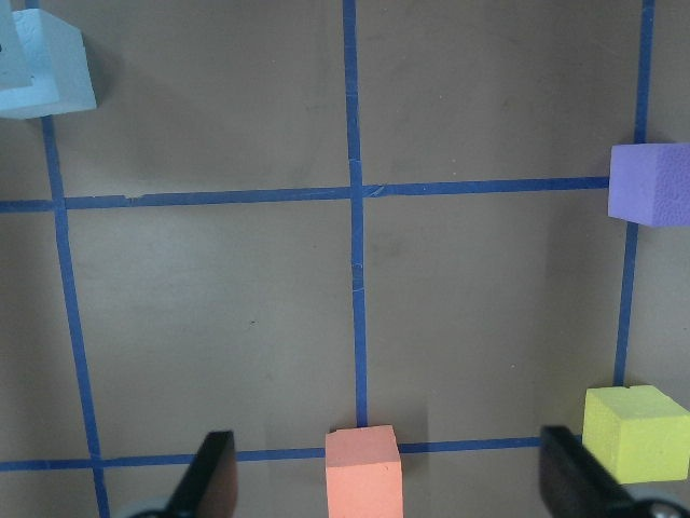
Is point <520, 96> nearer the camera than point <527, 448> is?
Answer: Yes.
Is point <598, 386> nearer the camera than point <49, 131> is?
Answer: No.
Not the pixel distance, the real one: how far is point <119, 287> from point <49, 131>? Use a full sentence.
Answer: The distance from point <119, 287> to point <49, 131> is 13.6 centimeters.
